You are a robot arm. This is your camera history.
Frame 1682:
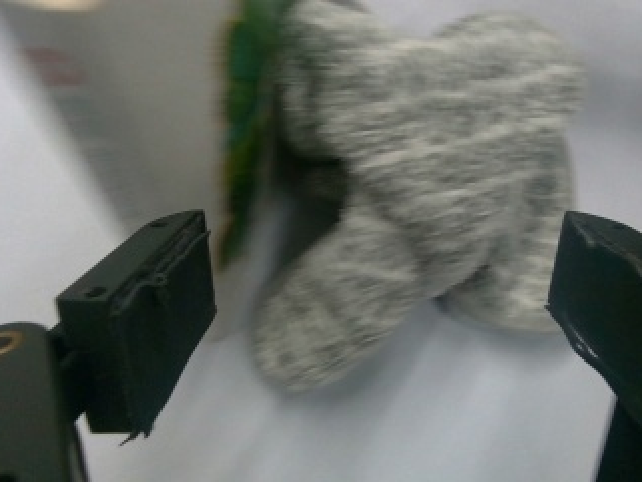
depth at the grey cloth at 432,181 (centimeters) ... 11.2
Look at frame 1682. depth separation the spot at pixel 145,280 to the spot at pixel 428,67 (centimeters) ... 3.1
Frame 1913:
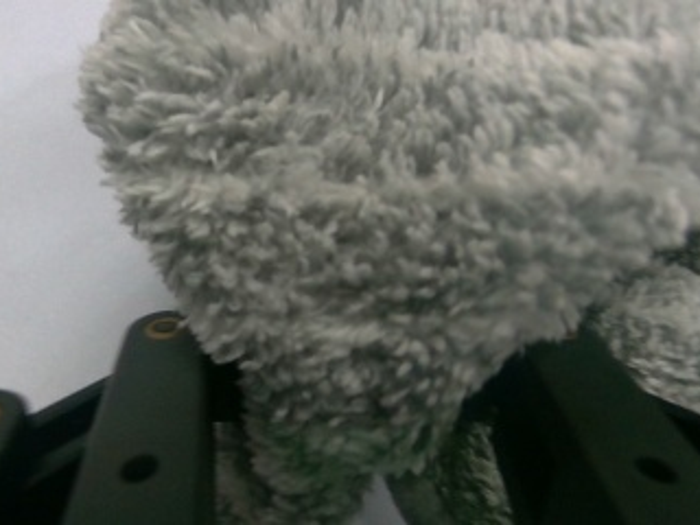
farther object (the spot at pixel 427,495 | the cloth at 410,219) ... spot at pixel 427,495
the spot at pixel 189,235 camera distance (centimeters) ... 6.2
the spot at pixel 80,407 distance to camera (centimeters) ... 6.6
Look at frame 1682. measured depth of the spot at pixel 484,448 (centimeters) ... 15.6
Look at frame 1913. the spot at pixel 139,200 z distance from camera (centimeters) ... 6.2
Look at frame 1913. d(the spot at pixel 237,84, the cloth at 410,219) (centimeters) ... 2.9
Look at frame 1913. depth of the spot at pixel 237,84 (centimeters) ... 6.1
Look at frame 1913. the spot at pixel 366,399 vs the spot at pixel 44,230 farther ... spot at pixel 44,230
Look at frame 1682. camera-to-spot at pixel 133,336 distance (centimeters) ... 7.2
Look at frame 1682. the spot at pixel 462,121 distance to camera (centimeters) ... 11.1
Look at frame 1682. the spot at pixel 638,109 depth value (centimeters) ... 26.8
